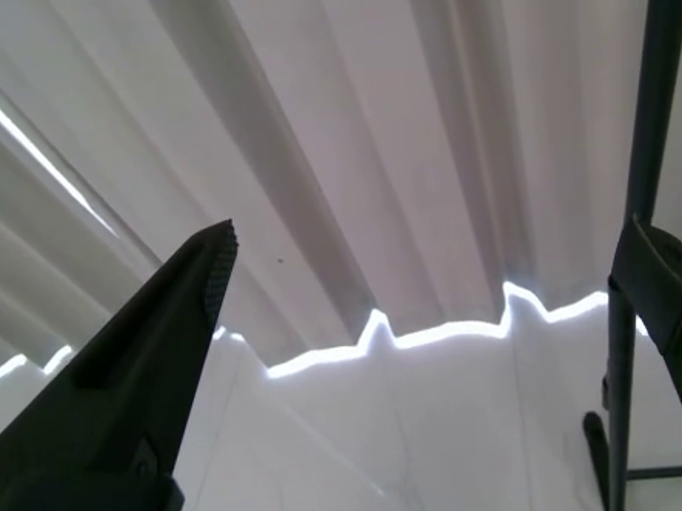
Pixel x=20, y=282 has a depth from the camera of 1315 millimetres.
Comparing pixel x=456, y=148 with pixel x=410, y=433, the nearer to the camera is pixel x=456, y=148.
Of pixel x=250, y=347 and pixel x=314, y=496, the camera is closer to pixel x=314, y=496.
